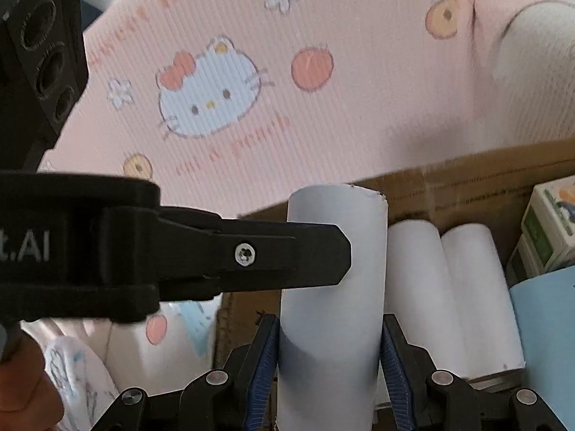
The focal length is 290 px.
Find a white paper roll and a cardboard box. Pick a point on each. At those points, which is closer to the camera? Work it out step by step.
White paper roll: pixel (331, 326), depth ≈ 10.1 cm
Cardboard box: pixel (563, 203), depth ≈ 15.0 cm
Compare the depths: 10.1 < 15.0
Closer: white paper roll
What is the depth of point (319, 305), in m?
0.103
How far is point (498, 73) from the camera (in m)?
0.305
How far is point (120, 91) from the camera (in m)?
0.342
